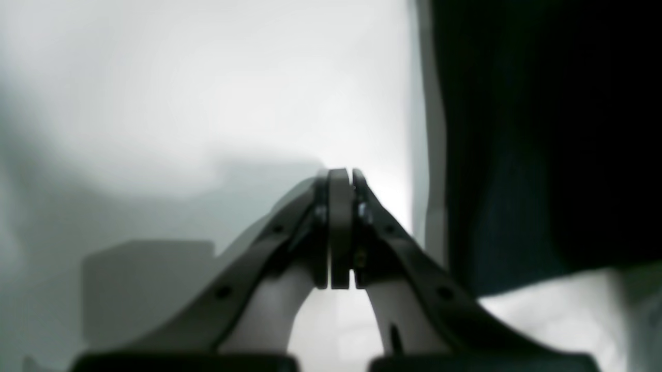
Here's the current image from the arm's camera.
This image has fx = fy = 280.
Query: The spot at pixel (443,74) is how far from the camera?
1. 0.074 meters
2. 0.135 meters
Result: 2. 0.135 meters
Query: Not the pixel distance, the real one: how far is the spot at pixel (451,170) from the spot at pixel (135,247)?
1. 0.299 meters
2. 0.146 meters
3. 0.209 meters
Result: 2. 0.146 meters
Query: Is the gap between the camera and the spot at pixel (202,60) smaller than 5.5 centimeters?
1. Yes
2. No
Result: 2. No
